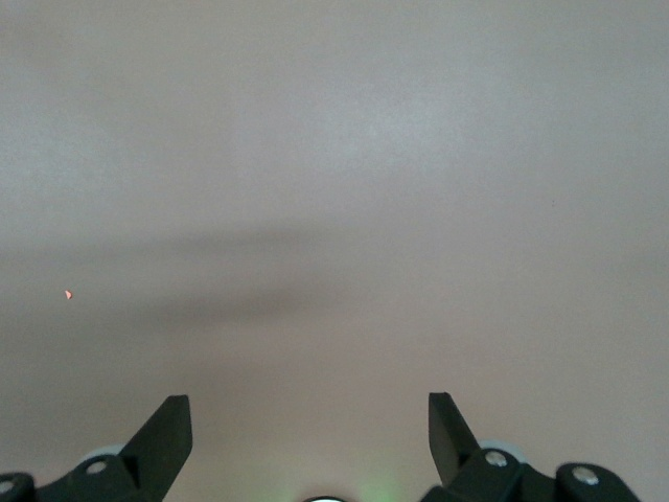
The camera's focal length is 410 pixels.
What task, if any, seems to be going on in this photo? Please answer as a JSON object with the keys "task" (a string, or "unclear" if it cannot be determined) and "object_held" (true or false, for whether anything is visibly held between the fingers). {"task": "unclear", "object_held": false}
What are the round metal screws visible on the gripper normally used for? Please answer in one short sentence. They are normally used to fasten parts together.
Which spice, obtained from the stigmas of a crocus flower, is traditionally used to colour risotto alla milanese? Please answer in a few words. Saffron.
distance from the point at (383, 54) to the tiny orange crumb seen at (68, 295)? roughly 595 millimetres
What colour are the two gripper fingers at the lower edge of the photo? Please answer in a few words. Black.
